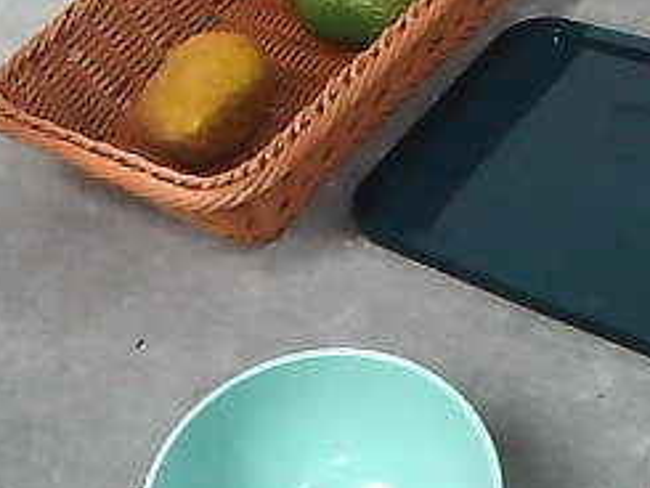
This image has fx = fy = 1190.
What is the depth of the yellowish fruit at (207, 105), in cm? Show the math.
Actual span ≈ 5.4 cm
Edges: (161, 70), (249, 137)
Apparent span = √((249 − 161)² + (137 − 70)²) = 111 px
Distance = focal length × actual span / apparent span = 1190 × 5.4 / 111 = 57.9 cm
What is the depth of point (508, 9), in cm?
62.6
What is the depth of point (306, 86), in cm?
61.5
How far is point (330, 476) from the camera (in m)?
0.437
